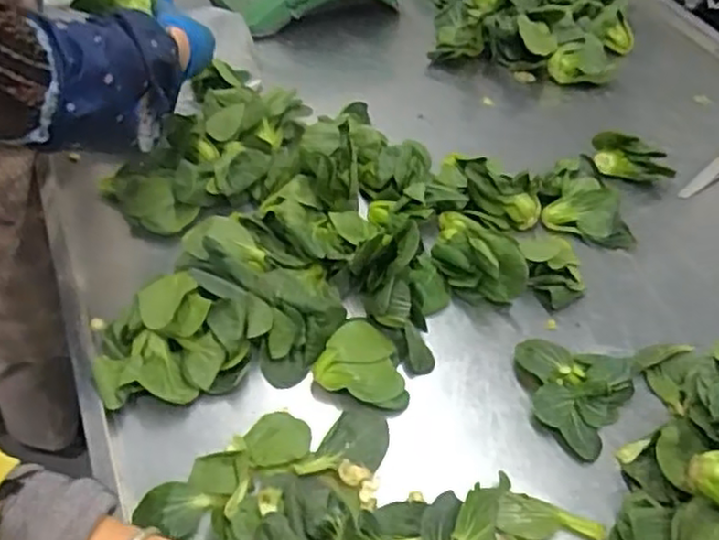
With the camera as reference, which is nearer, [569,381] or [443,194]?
[569,381]

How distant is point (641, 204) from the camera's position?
91.5cm

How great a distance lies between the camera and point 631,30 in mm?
1123

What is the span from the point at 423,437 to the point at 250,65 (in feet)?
2.035

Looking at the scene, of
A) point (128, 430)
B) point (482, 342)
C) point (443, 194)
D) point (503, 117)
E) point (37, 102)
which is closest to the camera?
point (37, 102)

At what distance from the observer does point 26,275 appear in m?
0.931

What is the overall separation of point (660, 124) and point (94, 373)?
0.848m

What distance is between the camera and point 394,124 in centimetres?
99.7

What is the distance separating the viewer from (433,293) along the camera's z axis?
2.521 feet

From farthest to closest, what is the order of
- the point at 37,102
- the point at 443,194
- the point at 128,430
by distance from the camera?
the point at 443,194, the point at 128,430, the point at 37,102

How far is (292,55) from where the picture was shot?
3.572 feet

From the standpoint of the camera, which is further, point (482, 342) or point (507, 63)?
point (507, 63)

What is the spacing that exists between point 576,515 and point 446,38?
753 millimetres

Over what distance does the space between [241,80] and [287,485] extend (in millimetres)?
611

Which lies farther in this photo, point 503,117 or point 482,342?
point 503,117

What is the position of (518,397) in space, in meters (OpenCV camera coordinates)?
(0.160, 0.128, 0.697)

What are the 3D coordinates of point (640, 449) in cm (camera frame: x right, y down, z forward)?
(26.5, 16.9, 65.2)

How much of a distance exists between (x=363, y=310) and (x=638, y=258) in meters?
0.348

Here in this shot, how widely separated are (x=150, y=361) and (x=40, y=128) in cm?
23.4

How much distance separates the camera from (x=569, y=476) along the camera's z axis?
637 mm

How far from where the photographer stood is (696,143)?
1003 millimetres

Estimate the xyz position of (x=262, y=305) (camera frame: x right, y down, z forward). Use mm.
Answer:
(-96, 35, 693)

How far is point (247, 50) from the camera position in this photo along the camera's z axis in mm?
1039
